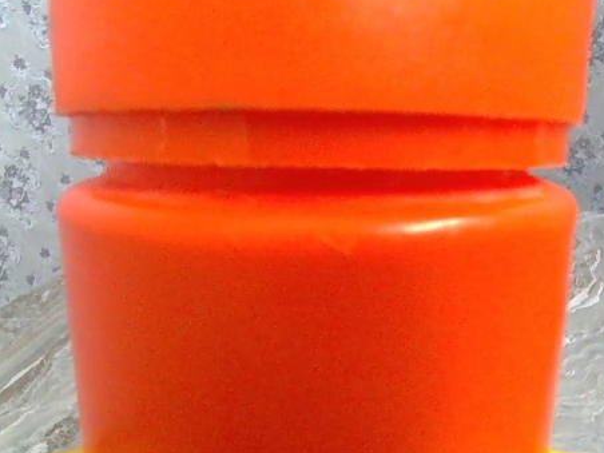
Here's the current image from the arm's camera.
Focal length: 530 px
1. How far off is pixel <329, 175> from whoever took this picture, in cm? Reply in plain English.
Pixel <329, 175> lies at roughly 4.5 centimeters from the camera.
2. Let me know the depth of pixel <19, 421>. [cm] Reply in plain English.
Pixel <19, 421> lies at roughly 40.2 centimeters from the camera.
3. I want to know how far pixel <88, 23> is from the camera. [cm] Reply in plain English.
The camera's distance to pixel <88, 23> comes out to 4.6 centimeters.
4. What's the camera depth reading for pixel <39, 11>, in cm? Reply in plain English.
Pixel <39, 11> lies at roughly 55.7 centimeters from the camera.
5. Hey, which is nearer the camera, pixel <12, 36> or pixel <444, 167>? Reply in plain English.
Comparing pixel <12, 36> with pixel <444, 167>, the nearer to the camera is pixel <444, 167>.
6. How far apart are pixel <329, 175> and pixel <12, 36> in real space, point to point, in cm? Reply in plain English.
As the crow flies, pixel <329, 175> to pixel <12, 36> is 60.1 centimeters.
